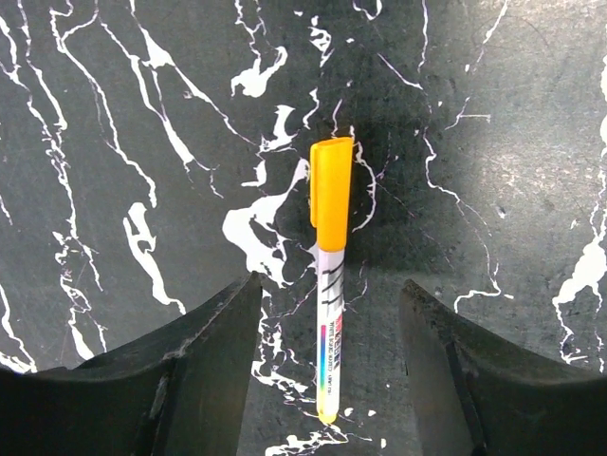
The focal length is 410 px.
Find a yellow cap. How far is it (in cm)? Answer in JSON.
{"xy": [330, 152], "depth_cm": 13.3}
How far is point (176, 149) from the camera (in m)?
0.153
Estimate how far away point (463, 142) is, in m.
0.134
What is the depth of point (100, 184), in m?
0.167
